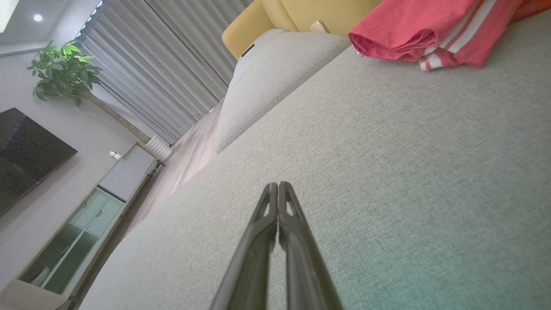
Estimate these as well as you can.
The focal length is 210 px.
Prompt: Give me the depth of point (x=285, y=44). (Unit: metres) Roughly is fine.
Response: ~0.97 metres

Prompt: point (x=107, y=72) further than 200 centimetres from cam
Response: yes

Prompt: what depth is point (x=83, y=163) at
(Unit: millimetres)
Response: ~2478 millimetres

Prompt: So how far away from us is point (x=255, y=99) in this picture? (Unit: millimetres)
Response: ~694 millimetres

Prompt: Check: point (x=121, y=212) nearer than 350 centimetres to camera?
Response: yes

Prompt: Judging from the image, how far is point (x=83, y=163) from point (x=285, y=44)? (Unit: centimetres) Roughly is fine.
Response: ~284 centimetres

